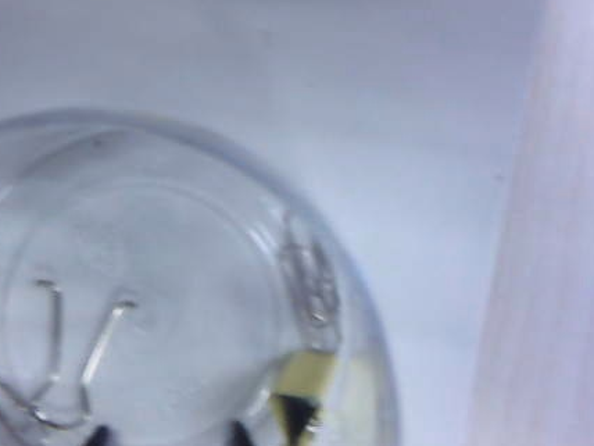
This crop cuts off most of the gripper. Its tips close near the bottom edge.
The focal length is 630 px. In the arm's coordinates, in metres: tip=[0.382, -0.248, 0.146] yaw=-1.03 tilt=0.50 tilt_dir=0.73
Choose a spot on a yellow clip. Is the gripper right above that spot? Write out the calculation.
Yellow clip: pixel (304, 378)
Going straight down, the gripper lands at: (224, 335)
Offset right in the image ≈ 0.021 m
Offset up in the image ≈ -0.007 m
Image right, in the arm's axes = (cos(yaw), sin(yaw)) = (cos(-1.03), sin(-1.03)) = (0.515, -0.857)
Image up, in the arm's axes = (-sin(yaw), cos(yaw)) = (0.857, 0.515)
Move = offset right · image right + offset up · image up = 0.021 · (0.515, -0.857) + (-0.007) · (0.857, 0.515) = (0.005, -0.022) m
New position = tip + move = (0.382, -0.248) + (0.005, -0.022) = (0.387, -0.270) m
Distance to move = √(0.005² + (-0.022)²) = 0.023 m
Lined up (within 0.02 m)? 0.023 ≥ 0.02, so no
